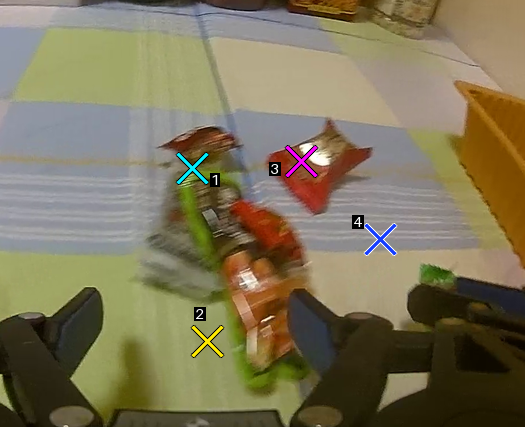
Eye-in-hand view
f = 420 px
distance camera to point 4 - 27.9 centimeters
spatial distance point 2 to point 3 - 13.8 centimeters
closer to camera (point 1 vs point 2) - point 2
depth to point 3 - 28.3 centimeters
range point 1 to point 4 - 13.3 centimeters
